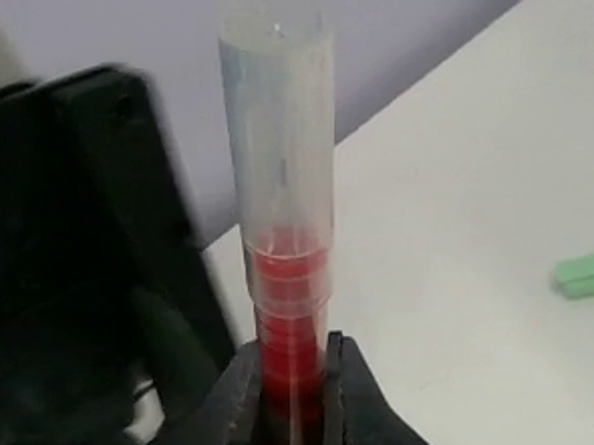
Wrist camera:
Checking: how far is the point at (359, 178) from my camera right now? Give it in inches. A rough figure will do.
Somewhere near 25 in.
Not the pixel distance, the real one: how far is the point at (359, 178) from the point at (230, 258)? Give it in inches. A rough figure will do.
About 5 in, straight-line.
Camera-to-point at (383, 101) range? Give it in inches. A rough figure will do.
28 in, roughly.
